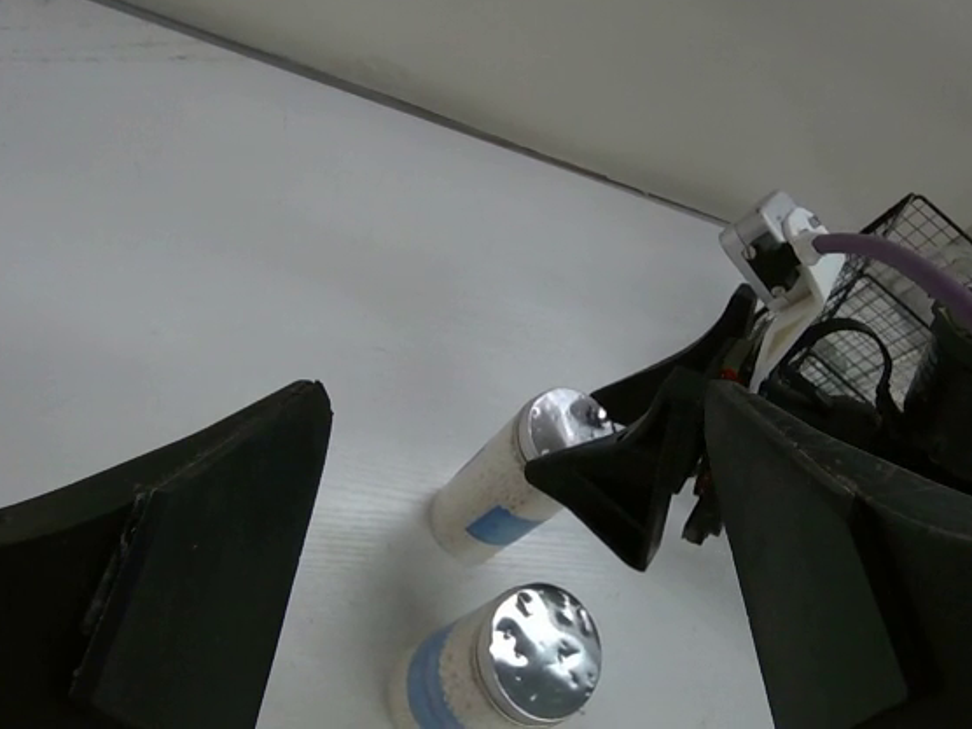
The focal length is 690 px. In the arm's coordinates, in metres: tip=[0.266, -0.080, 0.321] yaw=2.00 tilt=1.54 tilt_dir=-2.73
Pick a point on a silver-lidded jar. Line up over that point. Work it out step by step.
Silver-lidded jar: at (488, 506)
Going straight down, the gripper lands at: (274, 659)
Gap right in the picture ≈ 0.090 m
Gap up in the picture ≈ 0.075 m
Picture right, in the arm's axes = (cos(yaw), sin(yaw)) = (cos(2.00), sin(2.00)) = (-0.416, 0.909)
Picture up, in the arm's axes = (-sin(yaw), cos(yaw)) = (-0.909, -0.416)
Move = gap right · picture right + gap up · picture up = 0.090 · (-0.416, 0.909) + 0.075 · (-0.909, -0.416) = (-0.106, 0.051) m
Target = tip + move = (0.266, -0.080) + (-0.106, 0.051) = (0.160, -0.029) m
Length of the move = √((-0.106)² + 0.051²) = 0.118 m
Lined up before the move (within 0.02 m)? 0.118 ≥ 0.02, so no
